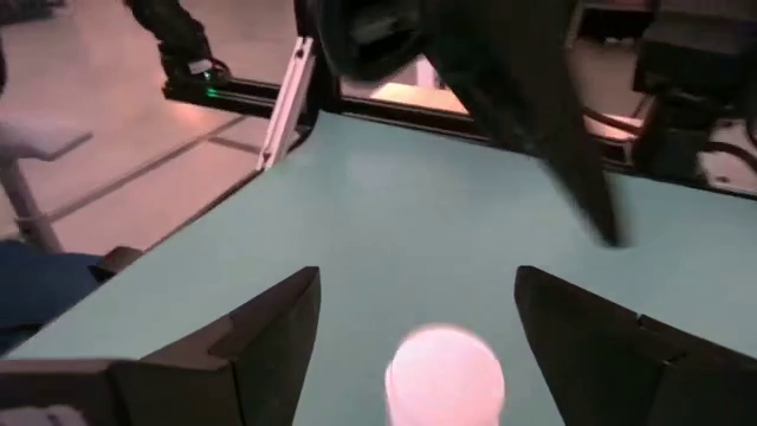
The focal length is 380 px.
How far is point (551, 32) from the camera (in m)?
0.086
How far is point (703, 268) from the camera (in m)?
0.267
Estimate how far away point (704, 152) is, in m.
0.331
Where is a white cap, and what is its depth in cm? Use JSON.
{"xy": [445, 380], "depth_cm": 11.9}
